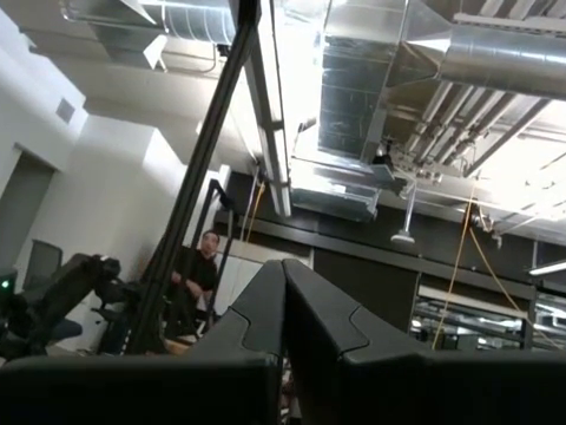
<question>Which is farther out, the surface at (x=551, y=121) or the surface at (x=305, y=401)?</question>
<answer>the surface at (x=551, y=121)</answer>
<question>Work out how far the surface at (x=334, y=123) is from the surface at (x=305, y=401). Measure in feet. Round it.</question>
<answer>10 ft</answer>
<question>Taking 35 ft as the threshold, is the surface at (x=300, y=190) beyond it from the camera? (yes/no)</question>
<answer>no</answer>
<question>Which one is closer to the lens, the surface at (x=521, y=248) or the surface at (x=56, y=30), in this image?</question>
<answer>the surface at (x=56, y=30)</answer>
